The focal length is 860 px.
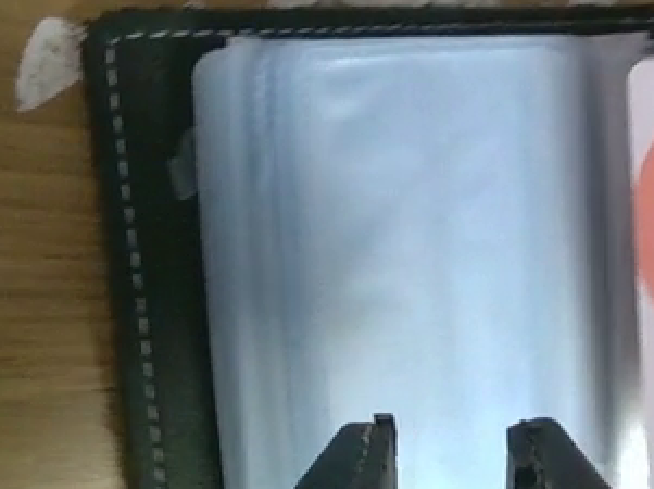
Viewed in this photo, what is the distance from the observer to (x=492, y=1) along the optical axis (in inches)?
5.57

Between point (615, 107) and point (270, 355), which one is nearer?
point (270, 355)

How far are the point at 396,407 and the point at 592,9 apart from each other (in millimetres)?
80

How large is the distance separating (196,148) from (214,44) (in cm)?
1.4

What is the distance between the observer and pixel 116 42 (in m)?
0.112

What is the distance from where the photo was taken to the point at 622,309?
0.481 feet

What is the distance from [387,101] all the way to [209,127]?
0.083 feet

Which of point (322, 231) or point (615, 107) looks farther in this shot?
point (615, 107)

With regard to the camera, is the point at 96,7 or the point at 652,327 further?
the point at 652,327

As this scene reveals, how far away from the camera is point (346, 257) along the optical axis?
121 mm

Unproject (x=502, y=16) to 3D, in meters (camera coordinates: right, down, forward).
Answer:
(0.030, -0.039, 0.141)

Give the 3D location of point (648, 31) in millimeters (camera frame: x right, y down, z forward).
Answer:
(60, -40, 151)

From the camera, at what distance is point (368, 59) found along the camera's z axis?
118mm

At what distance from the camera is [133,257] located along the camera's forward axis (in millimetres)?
117

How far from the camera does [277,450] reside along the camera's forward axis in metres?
0.122

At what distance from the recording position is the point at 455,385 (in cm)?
13.4

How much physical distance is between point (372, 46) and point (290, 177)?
2.2 cm

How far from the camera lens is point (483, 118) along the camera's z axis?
0.129 m

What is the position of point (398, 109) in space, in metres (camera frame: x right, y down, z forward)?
(0.010, -0.019, 0.121)

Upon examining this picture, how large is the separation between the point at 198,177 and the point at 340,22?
0.032 metres
